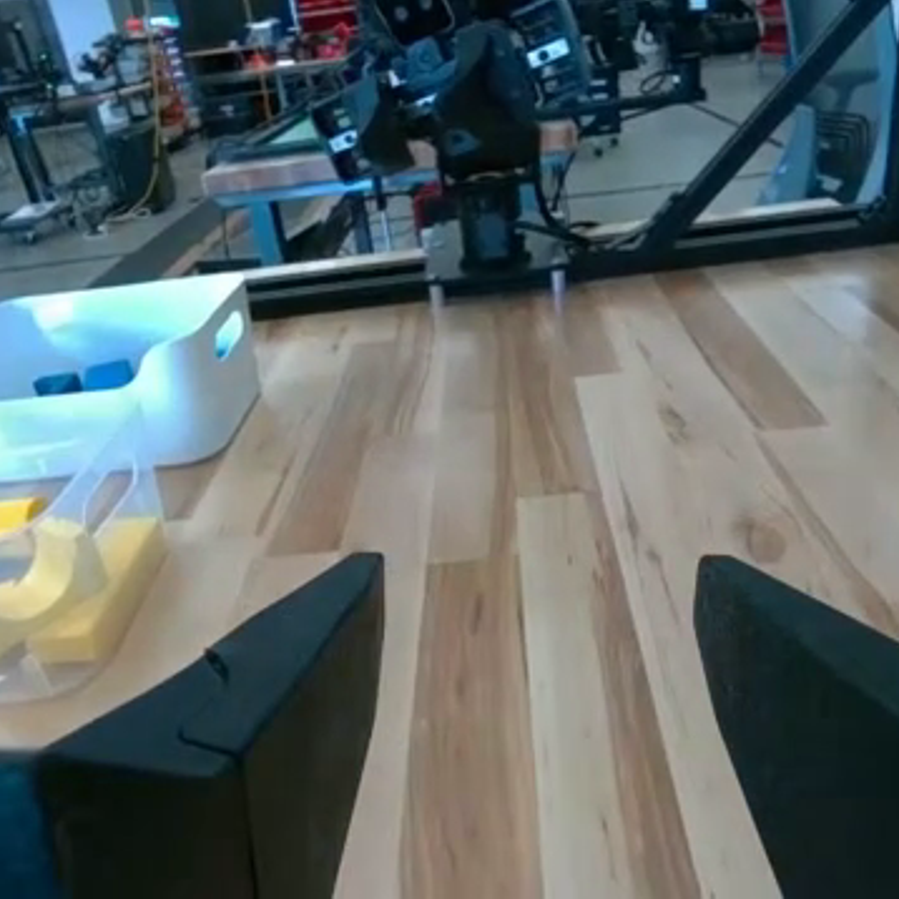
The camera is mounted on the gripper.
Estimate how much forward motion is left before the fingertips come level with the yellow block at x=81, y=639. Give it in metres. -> 0.199 metres from the fingertips.
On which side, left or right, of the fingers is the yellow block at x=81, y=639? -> Left!
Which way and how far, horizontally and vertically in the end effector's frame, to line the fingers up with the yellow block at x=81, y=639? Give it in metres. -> Move 0.180 metres left and 0.136 metres down.
